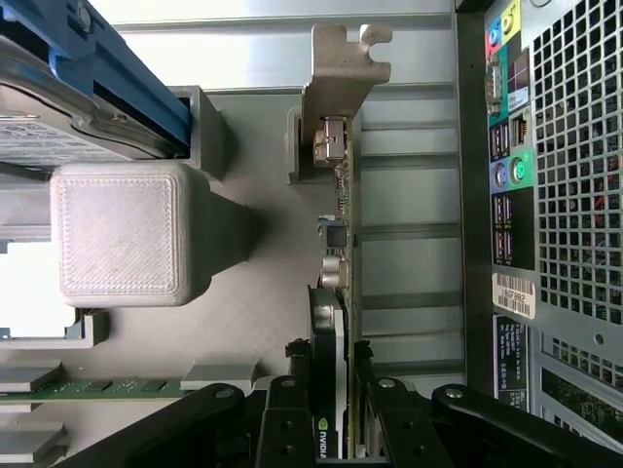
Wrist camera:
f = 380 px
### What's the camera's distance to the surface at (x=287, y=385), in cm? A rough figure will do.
11 cm.

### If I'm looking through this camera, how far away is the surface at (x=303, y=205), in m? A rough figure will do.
0.21 m.

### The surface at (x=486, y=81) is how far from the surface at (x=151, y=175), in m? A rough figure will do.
0.19 m.

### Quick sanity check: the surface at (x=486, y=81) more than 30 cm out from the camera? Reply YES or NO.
NO.

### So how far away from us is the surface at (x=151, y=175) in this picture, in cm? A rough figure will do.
7 cm.

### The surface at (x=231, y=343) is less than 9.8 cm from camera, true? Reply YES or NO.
NO.

